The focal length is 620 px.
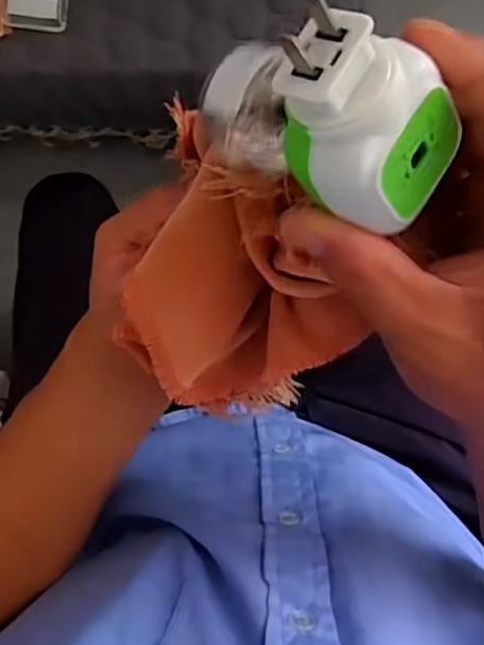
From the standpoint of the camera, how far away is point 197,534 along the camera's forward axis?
327 millimetres

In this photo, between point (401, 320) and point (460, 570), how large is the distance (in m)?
0.224

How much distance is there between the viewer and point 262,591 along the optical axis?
28.8cm

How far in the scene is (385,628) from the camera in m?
0.288

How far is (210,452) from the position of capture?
45.4 cm

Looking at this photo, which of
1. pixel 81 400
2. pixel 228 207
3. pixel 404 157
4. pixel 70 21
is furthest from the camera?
pixel 70 21

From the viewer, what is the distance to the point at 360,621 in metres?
0.286

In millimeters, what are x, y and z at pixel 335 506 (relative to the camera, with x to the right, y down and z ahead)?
(51, 103, 373)

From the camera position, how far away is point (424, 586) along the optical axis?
13.64 inches

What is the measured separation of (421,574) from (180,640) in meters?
0.151

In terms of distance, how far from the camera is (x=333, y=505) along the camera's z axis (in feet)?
1.228

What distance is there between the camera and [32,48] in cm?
62.3

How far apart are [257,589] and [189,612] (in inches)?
1.27

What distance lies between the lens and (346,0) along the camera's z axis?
24.99 inches

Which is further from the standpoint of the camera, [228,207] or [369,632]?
[369,632]

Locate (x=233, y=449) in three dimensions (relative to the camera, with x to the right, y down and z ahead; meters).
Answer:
(-0.008, 0.087, 0.447)

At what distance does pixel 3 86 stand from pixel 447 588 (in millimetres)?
644

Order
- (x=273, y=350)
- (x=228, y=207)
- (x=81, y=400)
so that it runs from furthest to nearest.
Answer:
1. (x=81, y=400)
2. (x=273, y=350)
3. (x=228, y=207)

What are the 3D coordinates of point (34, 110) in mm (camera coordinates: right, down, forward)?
(-250, -255, 708)

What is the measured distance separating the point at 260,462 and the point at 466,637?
0.144 m

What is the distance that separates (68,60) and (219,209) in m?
0.459

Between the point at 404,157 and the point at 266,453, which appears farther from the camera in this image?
the point at 266,453
